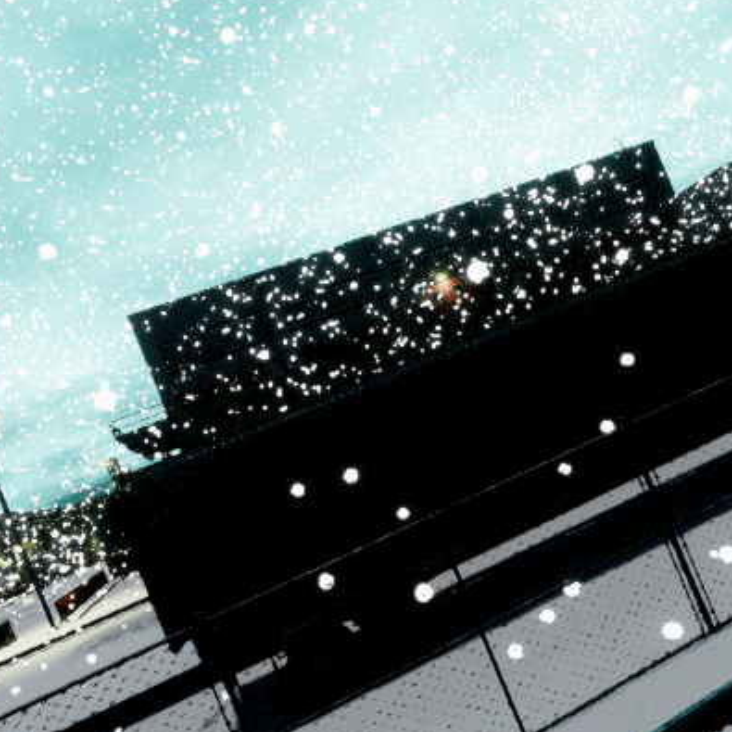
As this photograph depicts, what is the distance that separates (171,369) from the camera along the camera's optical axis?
1433 inches

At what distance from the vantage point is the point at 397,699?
7.15 m

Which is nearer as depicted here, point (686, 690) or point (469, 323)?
point (686, 690)

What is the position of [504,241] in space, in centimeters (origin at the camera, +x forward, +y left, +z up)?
(4425, -975, 863)

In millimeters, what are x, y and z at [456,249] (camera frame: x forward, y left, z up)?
(43168, -6201, 7969)

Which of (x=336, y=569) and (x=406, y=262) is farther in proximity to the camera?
(x=406, y=262)

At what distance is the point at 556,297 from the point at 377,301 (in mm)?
13408

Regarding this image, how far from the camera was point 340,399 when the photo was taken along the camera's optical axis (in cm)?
840

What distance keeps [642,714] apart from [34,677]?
1888cm

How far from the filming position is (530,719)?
5121 millimetres

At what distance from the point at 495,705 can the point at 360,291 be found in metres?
36.1

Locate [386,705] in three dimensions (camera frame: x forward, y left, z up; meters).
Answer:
(7.12, -0.25, -4.31)

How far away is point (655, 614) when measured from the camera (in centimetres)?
628

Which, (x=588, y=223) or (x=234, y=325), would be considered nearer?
(x=234, y=325)

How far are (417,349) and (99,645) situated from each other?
27540 millimetres

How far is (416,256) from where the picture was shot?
42095 millimetres

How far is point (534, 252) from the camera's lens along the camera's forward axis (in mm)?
44545

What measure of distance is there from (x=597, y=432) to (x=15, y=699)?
643 inches

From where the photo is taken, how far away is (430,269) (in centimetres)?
4234

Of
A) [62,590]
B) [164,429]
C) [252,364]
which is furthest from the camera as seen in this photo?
[62,590]

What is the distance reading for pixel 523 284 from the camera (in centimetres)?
4001

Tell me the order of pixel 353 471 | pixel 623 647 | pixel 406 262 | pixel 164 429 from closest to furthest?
pixel 353 471 < pixel 623 647 < pixel 164 429 < pixel 406 262

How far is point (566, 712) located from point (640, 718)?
0.82 metres
